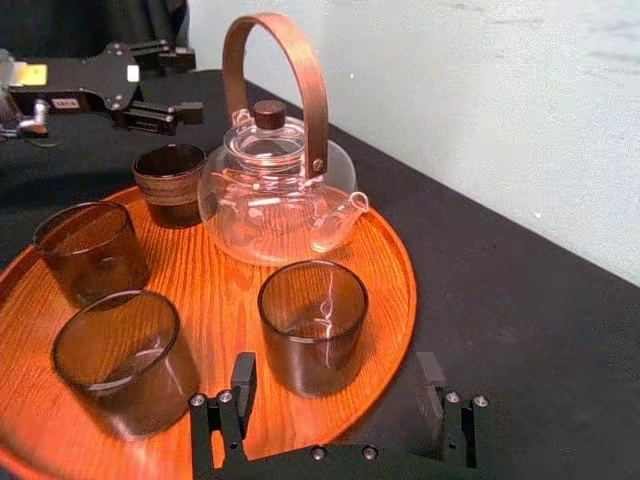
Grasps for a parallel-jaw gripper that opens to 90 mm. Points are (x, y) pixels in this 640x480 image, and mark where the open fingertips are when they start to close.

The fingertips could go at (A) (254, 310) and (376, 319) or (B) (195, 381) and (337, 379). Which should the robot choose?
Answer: A

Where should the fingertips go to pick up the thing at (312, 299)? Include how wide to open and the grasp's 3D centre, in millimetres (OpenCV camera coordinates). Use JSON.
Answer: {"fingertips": [[244, 329], [380, 326]], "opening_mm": 86, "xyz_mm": [-6, 52, 250]}

